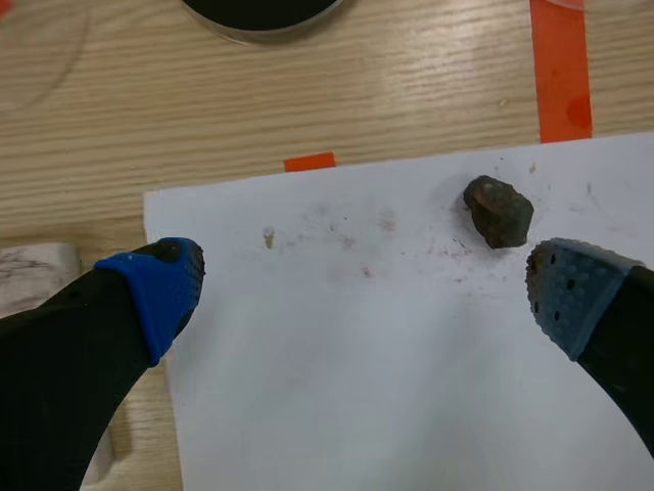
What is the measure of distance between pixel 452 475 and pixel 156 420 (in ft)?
0.426

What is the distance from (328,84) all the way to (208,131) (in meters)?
0.053

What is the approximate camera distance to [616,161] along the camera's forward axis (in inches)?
6.20

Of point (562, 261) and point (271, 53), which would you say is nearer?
point (562, 261)

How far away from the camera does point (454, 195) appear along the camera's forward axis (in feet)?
0.531

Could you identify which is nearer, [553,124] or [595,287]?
[595,287]

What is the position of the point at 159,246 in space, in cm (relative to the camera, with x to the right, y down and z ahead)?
(-4.3, -0.2, 10.1)

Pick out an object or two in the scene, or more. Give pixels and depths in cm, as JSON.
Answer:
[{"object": "white paper", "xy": [387, 408], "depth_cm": 16.9}]

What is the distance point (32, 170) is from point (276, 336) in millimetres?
126

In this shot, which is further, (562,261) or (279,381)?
(279,381)

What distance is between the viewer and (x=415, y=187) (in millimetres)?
162

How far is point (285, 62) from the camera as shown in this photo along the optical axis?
0.162m

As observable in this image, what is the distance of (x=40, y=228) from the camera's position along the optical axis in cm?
17.2

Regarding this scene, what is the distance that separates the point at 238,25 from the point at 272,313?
114 mm

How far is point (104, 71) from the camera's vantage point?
0.544 feet

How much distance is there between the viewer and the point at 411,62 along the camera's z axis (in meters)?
0.160

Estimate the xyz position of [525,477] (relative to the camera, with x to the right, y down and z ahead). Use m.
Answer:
(0.083, 0.095, 0.168)

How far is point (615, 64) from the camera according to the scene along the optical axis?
156mm
